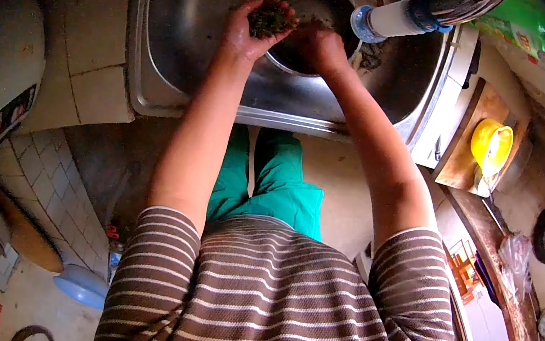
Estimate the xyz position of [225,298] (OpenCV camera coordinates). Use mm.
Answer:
(-42, 117, 177)

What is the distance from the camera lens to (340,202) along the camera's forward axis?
1.68m

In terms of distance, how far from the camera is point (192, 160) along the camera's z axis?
265 mm

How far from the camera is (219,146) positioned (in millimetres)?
296

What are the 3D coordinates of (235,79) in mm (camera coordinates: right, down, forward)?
(-50, -129, 293)

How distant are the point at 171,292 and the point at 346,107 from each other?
0.34 meters

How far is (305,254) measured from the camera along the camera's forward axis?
265 mm

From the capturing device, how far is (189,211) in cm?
26.9

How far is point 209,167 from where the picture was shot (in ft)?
0.94

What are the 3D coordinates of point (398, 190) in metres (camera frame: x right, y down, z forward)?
(0.161, 0.021, 0.249)

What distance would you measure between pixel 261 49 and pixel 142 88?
195 millimetres

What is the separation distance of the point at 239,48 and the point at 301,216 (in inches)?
17.79

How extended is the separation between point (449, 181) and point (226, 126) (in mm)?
730

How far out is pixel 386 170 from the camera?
0.891 ft

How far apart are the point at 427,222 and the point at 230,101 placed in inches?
11.91

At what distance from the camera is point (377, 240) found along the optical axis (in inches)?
10.10

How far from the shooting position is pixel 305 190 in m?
0.66
